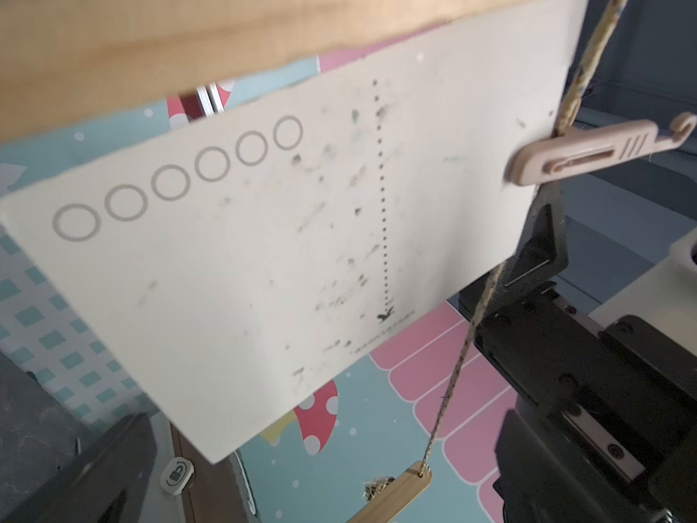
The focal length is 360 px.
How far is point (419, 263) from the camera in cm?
13.4

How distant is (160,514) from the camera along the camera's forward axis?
1.967ft

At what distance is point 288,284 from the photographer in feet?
0.340

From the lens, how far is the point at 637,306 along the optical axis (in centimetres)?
22.3

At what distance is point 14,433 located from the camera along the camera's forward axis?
483 mm

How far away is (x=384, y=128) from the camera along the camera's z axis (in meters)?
0.090

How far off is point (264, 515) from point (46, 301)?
2.080 ft

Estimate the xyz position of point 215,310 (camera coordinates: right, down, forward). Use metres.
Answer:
(-0.034, 0.011, 0.092)

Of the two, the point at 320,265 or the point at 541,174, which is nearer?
the point at 320,265

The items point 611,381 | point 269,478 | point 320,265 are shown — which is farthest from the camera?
point 269,478

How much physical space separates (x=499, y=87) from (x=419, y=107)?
0.027 meters

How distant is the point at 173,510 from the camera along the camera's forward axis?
1.969ft

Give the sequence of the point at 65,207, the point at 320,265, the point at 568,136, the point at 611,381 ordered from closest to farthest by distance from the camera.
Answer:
the point at 65,207 < the point at 320,265 < the point at 568,136 < the point at 611,381

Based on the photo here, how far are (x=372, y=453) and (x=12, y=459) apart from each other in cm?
70.2

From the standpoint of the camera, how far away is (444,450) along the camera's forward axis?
0.919 metres

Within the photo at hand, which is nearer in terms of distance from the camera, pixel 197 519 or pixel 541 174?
pixel 541 174

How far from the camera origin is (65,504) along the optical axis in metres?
0.066

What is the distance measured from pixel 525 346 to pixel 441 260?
0.331 feet

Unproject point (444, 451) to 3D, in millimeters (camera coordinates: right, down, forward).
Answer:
(221, 413, 919)

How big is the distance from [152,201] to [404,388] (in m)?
1.035

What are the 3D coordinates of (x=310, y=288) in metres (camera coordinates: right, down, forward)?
(-0.012, 0.007, 0.110)

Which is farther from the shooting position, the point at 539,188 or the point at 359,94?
the point at 539,188

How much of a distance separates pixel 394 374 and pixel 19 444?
81.7cm
